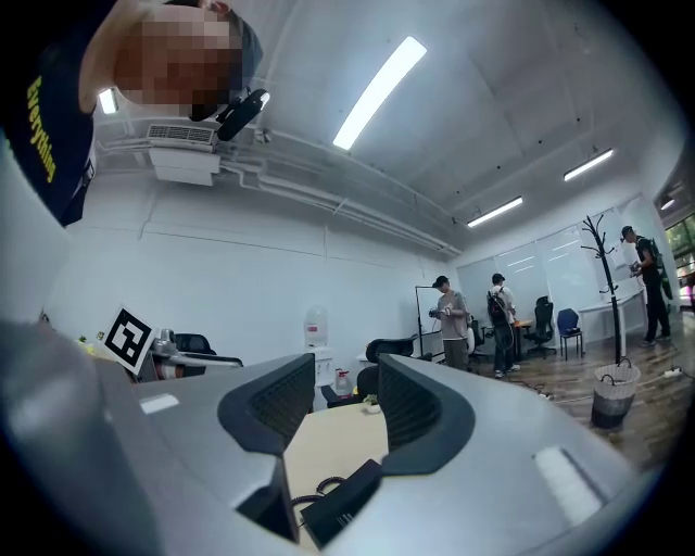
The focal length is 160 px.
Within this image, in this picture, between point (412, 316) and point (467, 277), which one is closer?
point (412, 316)

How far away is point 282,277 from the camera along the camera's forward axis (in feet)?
6.856

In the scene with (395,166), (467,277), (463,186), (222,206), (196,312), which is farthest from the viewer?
(467,277)

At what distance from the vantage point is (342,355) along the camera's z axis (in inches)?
85.01

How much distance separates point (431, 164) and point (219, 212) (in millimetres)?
3450

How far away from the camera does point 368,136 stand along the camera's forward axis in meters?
2.061

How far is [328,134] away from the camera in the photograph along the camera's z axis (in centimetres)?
195.2

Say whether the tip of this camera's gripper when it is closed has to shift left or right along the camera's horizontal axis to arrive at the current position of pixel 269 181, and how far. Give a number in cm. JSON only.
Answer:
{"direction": "left", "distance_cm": 91.7}

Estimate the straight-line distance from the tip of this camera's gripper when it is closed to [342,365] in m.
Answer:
2.341

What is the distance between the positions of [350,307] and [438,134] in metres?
3.120

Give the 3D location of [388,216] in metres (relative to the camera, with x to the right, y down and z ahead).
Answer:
(0.677, -0.960, 2.558)

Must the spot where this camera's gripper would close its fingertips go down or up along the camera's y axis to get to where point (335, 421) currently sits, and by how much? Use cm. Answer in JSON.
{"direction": "down", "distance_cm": 53.3}

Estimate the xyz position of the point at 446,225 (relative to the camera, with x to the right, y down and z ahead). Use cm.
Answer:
(275.3, -137.6, 401.4)

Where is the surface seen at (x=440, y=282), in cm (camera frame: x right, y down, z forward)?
(143.0, 11.7, 231.4)

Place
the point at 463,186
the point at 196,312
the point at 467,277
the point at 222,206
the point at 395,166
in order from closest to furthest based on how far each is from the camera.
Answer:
the point at 196,312
the point at 222,206
the point at 395,166
the point at 463,186
the point at 467,277

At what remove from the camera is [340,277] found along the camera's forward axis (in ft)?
8.224

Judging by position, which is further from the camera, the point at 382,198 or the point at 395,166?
the point at 382,198

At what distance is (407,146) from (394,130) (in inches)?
14.74

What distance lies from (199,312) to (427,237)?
3.933 m

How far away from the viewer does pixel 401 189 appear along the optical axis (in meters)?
3.149

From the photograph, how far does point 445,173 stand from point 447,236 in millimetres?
2086

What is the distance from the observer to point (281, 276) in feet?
6.845

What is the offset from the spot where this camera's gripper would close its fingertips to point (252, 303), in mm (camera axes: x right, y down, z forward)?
(-1136, 290, 1715)

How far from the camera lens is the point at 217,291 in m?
1.654

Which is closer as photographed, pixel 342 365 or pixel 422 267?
pixel 342 365

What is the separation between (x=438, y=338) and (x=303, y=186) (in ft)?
11.633

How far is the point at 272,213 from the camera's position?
7.368ft
